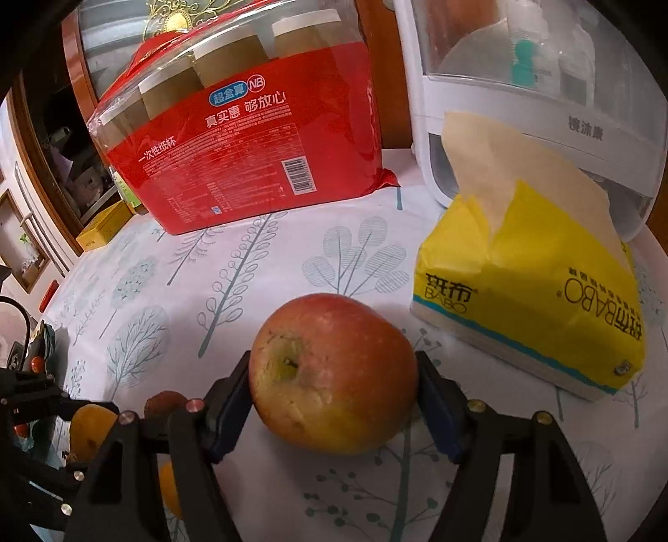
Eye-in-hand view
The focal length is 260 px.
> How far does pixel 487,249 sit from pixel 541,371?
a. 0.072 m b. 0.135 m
a
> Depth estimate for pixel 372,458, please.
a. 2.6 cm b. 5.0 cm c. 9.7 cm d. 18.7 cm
c
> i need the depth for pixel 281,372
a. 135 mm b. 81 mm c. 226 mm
b
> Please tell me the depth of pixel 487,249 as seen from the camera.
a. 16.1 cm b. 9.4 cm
b
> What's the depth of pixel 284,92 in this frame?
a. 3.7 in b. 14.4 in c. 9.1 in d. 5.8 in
d
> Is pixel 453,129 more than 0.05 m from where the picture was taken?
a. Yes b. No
a
